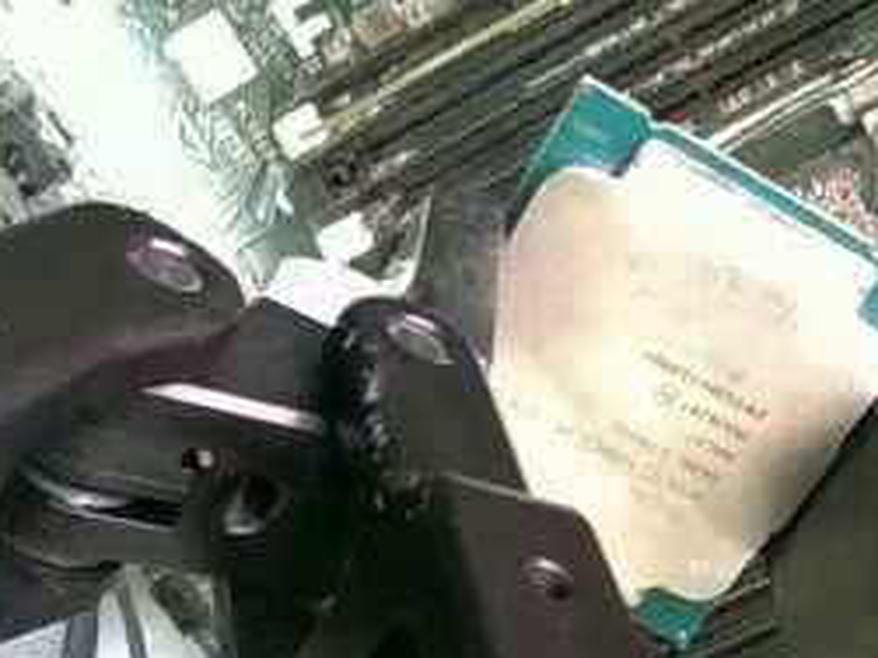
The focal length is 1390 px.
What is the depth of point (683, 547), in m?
0.155
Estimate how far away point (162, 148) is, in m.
0.260
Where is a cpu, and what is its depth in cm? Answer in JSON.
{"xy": [697, 358], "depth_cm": 14.4}
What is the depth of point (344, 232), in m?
0.249
